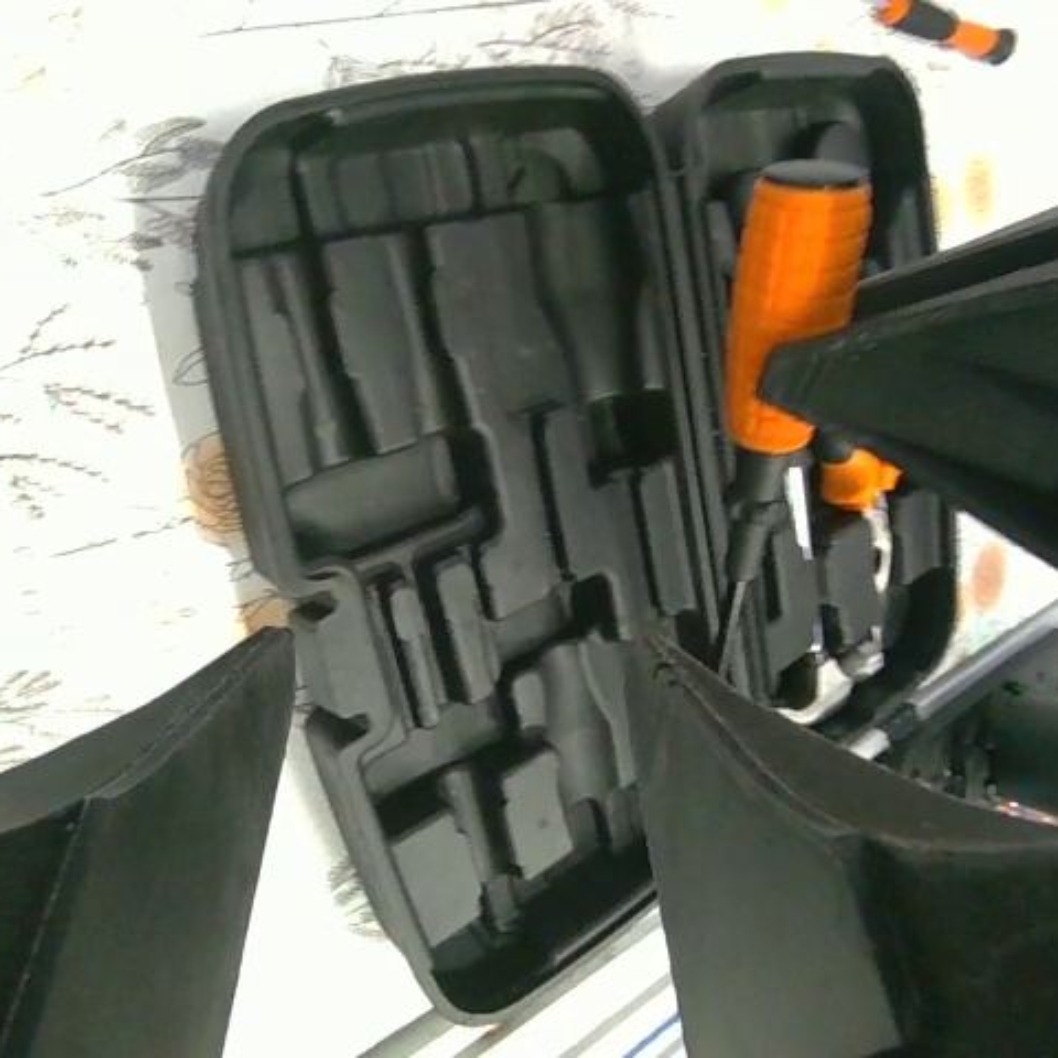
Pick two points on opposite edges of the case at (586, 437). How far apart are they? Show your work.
Actual size ≈ 25.4 cm
Endpoints: (540, 68), (645, 906)
Size in pixels = √((645 − 540)² + (906 − 68)²) = 845 px
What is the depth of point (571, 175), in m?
0.258
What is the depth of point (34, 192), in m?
0.186
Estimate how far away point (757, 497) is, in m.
0.216
